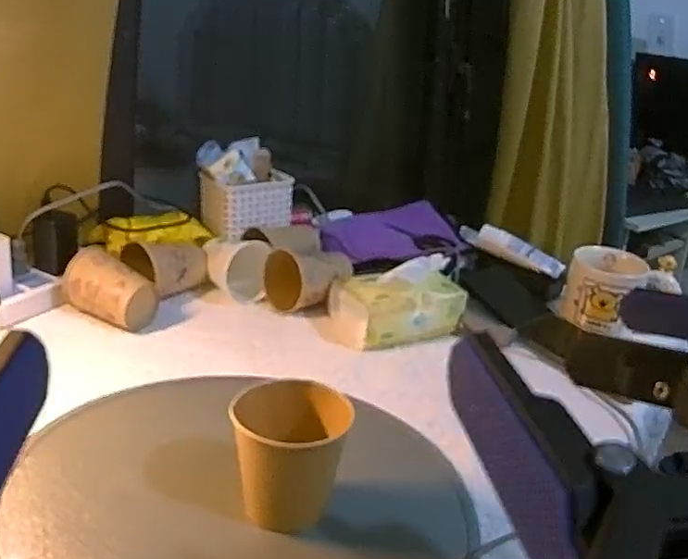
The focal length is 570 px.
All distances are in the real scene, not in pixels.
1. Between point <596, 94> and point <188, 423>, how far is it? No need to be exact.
114 cm
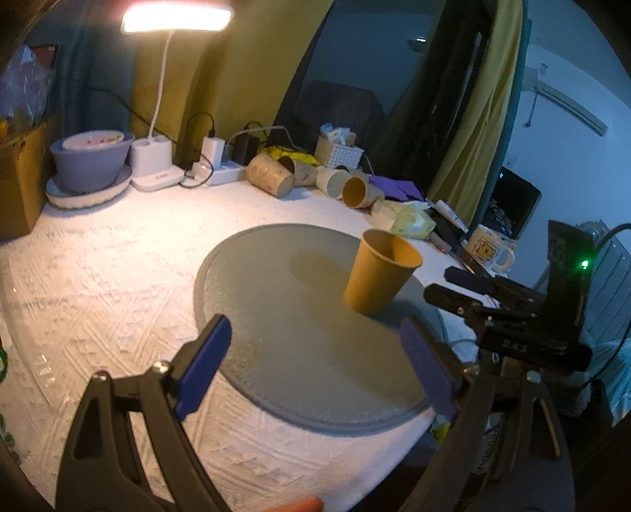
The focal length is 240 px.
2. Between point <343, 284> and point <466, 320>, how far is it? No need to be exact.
16 cm
